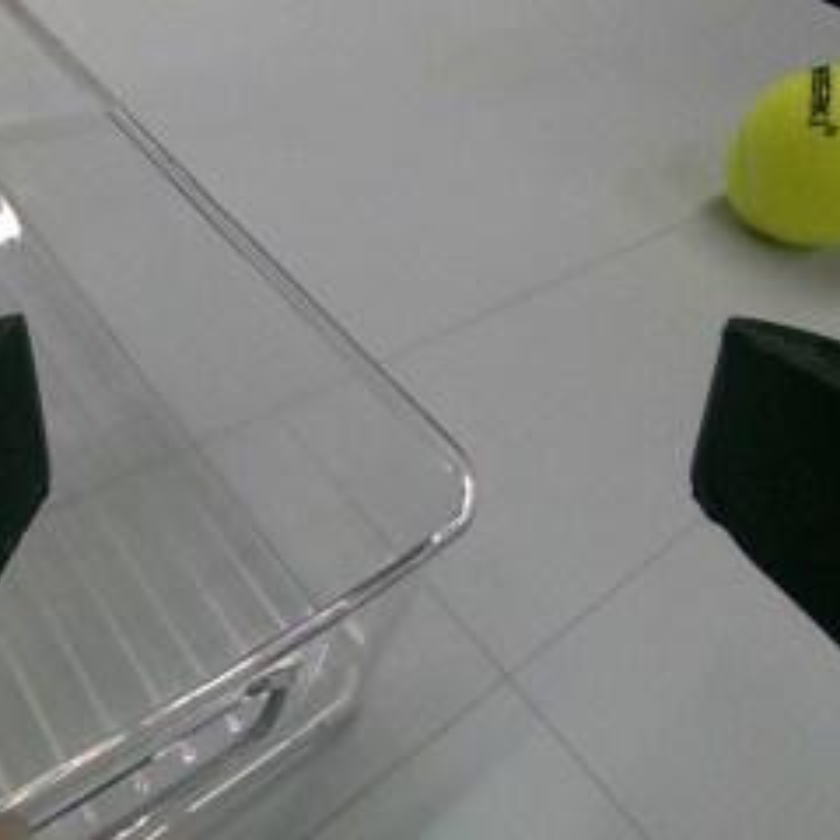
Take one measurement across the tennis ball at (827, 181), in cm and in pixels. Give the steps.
True size ≈ 6.3 cm
Edge pixels: (827, 68), (827, 243)
Apparent size = 243 - 68 = 175 px
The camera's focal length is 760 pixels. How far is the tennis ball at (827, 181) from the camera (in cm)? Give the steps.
Depth = focal length × true size / apparent size = 760 × 6.3 / 175 = 27.4 cm
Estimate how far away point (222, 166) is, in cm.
28.5
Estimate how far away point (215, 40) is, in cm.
35.9
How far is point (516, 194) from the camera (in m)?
0.305
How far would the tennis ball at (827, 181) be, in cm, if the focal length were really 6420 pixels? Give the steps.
Depth = focal length × true size / apparent size = 6420 × 6.3 / 175 = 231.1 cm
